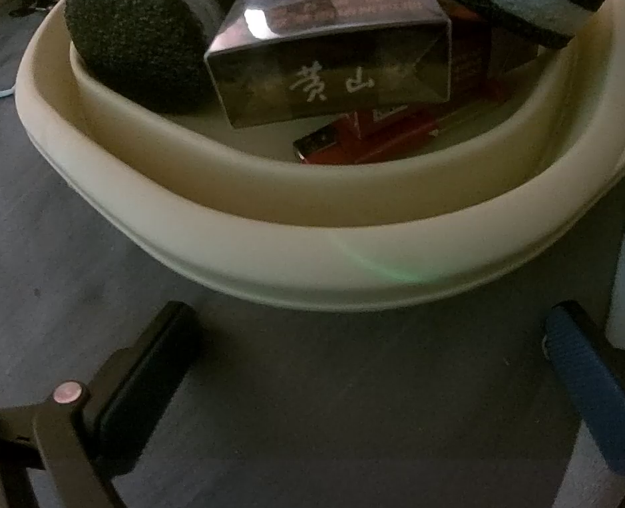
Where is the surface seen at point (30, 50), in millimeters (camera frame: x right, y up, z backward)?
(-118, 73, -123)

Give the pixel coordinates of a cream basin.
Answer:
(347,245)

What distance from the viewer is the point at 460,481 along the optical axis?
0.10 meters

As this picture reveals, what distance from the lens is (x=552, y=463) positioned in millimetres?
97

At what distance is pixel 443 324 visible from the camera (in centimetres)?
12.2

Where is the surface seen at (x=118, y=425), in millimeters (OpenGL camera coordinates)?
(-44, -39, -79)

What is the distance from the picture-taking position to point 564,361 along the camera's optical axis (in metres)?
0.10

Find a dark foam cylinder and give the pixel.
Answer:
(143,31)

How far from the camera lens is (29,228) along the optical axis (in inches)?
6.09

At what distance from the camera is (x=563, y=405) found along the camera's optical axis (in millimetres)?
104

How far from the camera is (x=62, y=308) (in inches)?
5.41

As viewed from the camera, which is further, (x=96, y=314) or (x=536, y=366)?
(x=96, y=314)

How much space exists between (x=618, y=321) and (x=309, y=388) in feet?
0.33

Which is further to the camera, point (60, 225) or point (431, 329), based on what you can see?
point (60, 225)

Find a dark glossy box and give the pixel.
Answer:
(329, 56)

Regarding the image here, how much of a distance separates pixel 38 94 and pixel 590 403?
18.2 centimetres

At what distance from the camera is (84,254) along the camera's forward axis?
5.76 inches

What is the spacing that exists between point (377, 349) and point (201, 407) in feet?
0.19

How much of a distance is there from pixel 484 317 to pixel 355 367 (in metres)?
0.04
